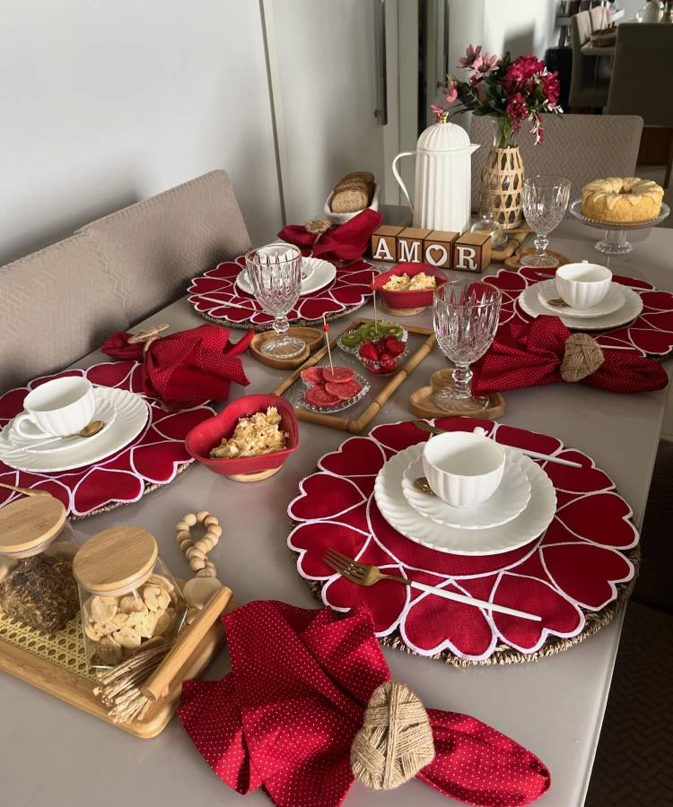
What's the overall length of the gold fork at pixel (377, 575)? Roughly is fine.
The longest measurement of the gold fork at pixel (377, 575) is around 232 millimetres.
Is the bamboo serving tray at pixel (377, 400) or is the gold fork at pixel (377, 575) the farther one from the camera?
Of the two, the bamboo serving tray at pixel (377, 400) and the gold fork at pixel (377, 575), the farther is the bamboo serving tray.
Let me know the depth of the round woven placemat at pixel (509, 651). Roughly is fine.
Looking through the camera, the round woven placemat at pixel (509, 651) is about 995 millimetres away.
